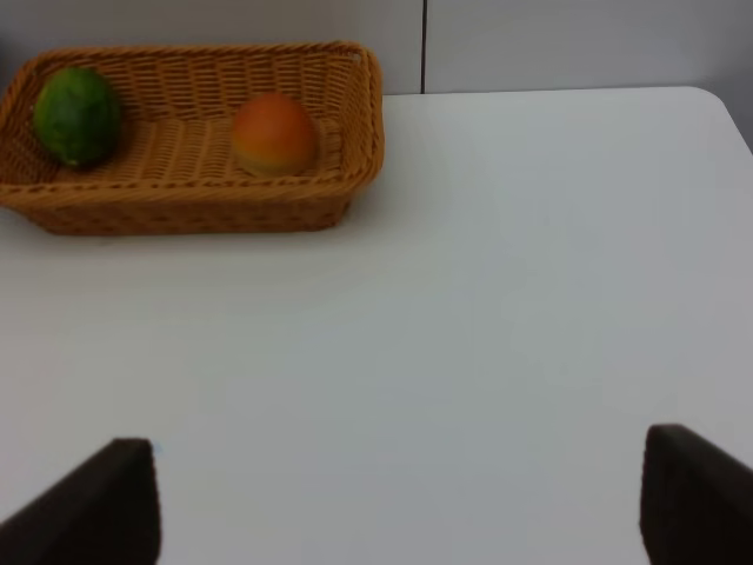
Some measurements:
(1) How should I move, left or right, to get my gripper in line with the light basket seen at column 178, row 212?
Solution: left
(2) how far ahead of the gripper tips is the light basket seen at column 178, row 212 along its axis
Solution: 40 centimeters
